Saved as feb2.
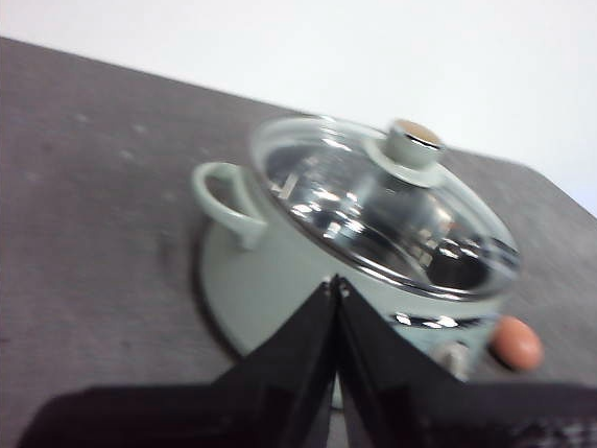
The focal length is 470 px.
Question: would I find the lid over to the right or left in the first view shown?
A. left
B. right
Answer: B.

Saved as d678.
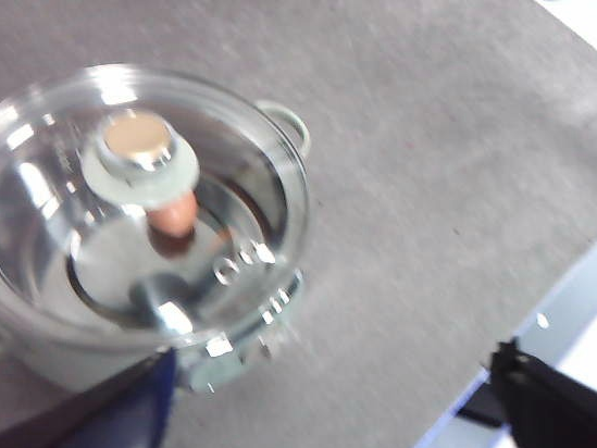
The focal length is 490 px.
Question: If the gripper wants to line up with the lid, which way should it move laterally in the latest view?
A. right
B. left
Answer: B.

